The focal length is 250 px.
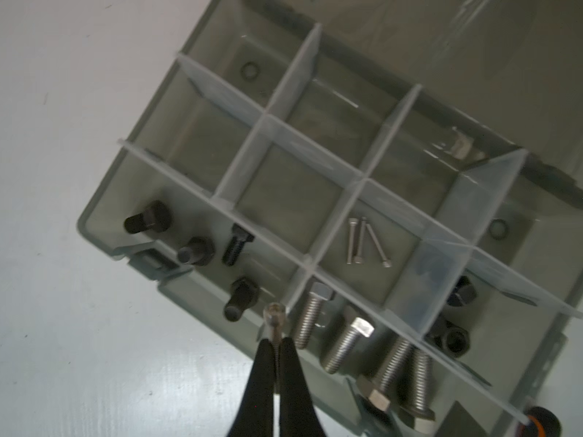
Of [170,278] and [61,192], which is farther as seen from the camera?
[61,192]

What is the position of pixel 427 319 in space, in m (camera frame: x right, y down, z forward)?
(0.078, 0.054, 0.148)

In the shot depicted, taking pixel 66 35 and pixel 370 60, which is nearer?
pixel 370 60

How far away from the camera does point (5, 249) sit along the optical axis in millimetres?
202

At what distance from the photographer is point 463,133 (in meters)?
0.175

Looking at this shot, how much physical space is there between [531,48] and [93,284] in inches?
16.08

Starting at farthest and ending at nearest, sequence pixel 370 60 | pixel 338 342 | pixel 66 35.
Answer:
pixel 66 35 → pixel 338 342 → pixel 370 60

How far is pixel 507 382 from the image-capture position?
0.167 metres

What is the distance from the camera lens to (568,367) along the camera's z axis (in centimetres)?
20.7

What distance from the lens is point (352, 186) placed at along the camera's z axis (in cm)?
17.1

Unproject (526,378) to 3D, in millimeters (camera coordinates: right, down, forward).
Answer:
(142, 91, 160)

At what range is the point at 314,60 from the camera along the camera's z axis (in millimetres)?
184

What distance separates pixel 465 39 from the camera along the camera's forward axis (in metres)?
0.208

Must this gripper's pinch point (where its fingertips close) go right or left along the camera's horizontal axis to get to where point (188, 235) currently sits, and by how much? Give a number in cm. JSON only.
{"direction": "left", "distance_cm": 8.0}

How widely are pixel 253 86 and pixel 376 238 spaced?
0.517ft

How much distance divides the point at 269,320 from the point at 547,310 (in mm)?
188

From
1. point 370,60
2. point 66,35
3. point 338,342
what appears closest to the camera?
point 370,60

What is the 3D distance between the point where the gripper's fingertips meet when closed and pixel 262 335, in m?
0.088

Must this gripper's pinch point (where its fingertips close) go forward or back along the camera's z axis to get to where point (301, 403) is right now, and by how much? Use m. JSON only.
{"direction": "back", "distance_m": 0.031}

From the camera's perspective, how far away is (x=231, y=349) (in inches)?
7.99

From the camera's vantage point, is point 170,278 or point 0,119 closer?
point 170,278

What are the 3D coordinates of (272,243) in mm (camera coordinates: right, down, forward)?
(-12, 14, 147)

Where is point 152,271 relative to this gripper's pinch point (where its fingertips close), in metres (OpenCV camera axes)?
(-0.086, -0.015, 0.064)

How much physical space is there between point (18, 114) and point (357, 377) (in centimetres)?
36.1

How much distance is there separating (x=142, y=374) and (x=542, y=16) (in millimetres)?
431

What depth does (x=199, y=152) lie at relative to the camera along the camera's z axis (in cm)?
20.4

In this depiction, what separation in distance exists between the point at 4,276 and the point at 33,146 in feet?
0.361
